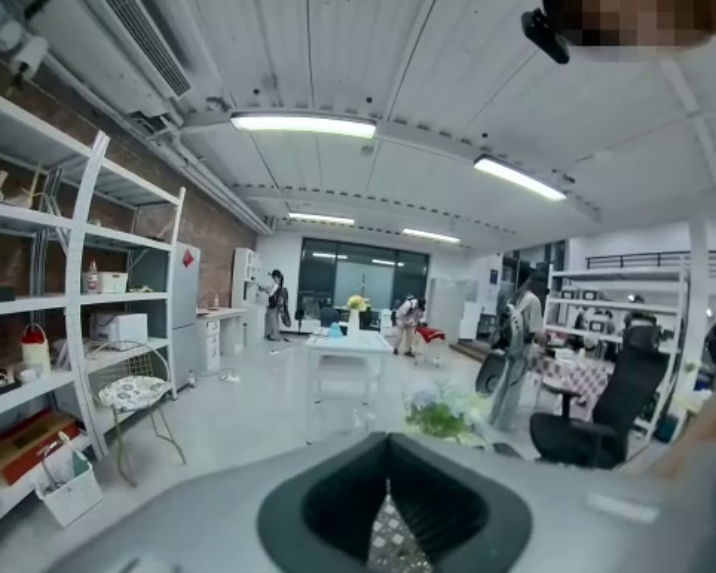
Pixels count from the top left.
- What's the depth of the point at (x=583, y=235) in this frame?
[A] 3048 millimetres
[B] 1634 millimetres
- [A]
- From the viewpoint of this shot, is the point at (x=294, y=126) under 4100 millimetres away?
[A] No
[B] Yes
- [B]
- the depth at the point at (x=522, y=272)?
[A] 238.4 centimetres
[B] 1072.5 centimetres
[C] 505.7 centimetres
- [C]
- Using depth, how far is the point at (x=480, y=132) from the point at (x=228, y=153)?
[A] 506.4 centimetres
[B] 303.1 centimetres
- [B]
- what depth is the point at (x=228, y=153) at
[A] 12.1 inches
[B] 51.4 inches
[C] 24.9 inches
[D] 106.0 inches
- [D]
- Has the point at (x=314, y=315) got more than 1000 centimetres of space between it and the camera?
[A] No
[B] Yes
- [A]
